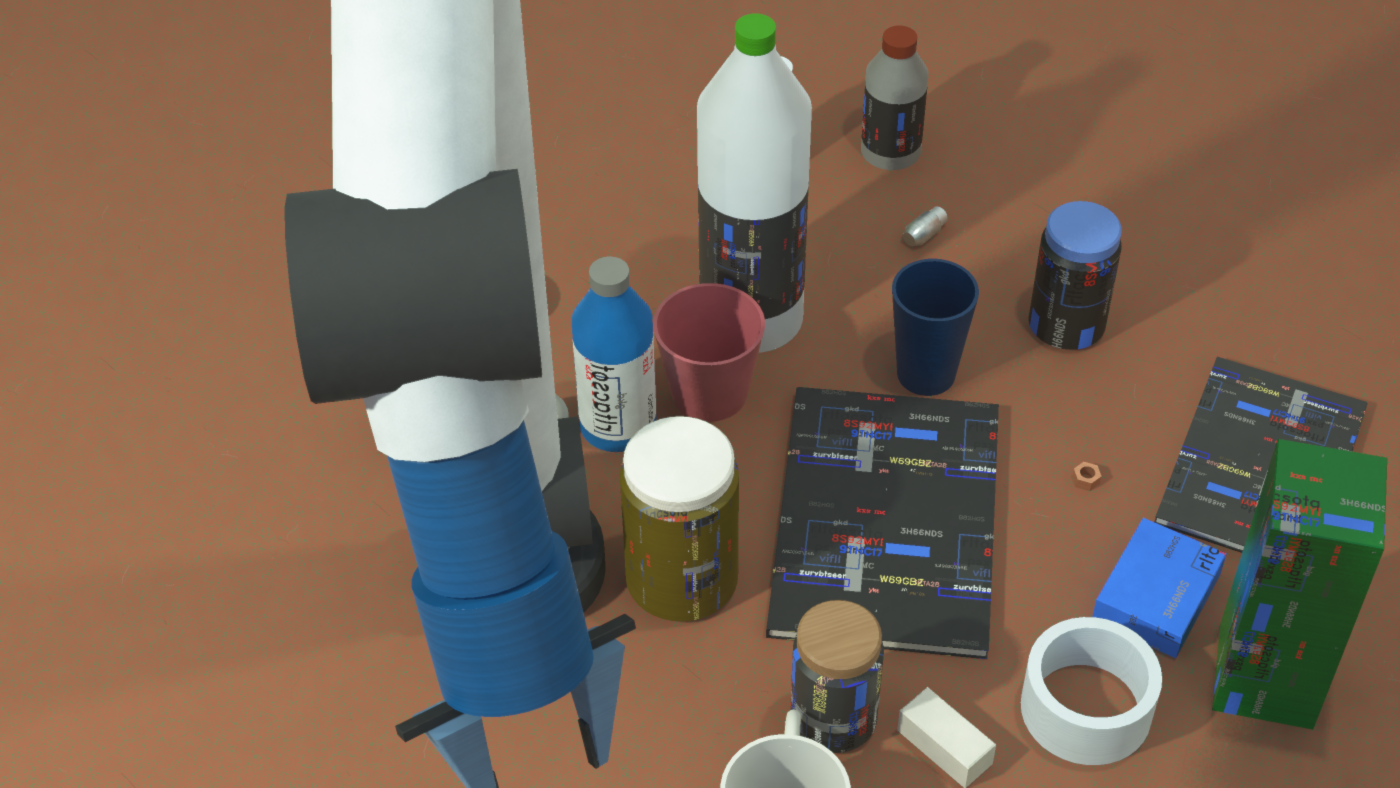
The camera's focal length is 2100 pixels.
Input: So how far away from us is point [986, 557] in this picture?
Output: Approx. 1.60 meters
Input: What's the depth of the plug near [925, 226] in this frame?
Output: Approx. 1.83 meters
Input: the box near [1300, 582] or the book near [1245, 446] nearer to camera
Output: The box
Input: In the actual world, the book near [1245, 446] is how far from the box near [1300, 582]?
Output: Approx. 0.30 meters
